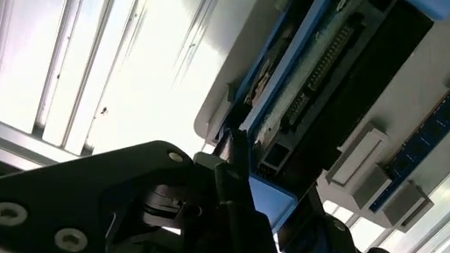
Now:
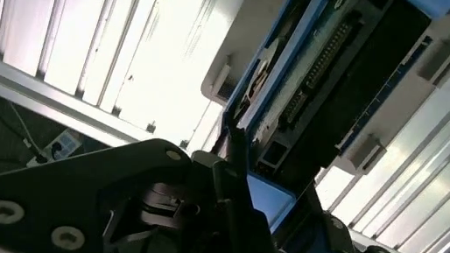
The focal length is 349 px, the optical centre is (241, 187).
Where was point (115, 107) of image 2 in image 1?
[85, 146]
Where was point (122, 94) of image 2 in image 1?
[93, 131]
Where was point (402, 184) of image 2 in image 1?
[446, 235]
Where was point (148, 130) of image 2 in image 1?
hidden
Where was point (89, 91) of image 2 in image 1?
[50, 129]
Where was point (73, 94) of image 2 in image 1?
[29, 133]
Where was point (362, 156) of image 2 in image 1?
[403, 208]
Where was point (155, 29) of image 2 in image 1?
[133, 49]
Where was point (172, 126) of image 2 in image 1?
hidden
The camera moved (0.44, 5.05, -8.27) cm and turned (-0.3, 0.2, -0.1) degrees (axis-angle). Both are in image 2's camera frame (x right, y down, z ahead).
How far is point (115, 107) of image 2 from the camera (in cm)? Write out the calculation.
In image 1: (85, 146)
Lens distortion: small
Without the rotation = (85, 146) rotated by (0.3, -0.2, 0.1) degrees = (84, 144)
Disparity in y = 144 - 107 = 37 px
Pixels from centre = 144 - 187 = -43 px
Depth = (focal length · move down - pixels from centre · move ahead) / disparity = (349 · 5.05 - (-43) · (-8.27)) / 37 = (1762.45 - 355.61) / 37 = 1406.84 / 37 = 38.0 cm
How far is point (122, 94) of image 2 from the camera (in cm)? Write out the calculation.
In image 1: (93, 131)
Lens distortion: small
Without the rotation = (93, 131) rotated by (0.3, -0.2, 0.1) degrees = (92, 129)
Disparity in y = 129 - 94 = 35 px
Pixels from centre = 129 - 187 = -58 px
Depth = (focal length · move down - pixels from centre · move ahead) / disparity = (349 · 5.05 - (-58) · (-8.27)) / 35 = (1762.45 - 479.66) / 35 = 1282.79 / 35 = 36.7 cm
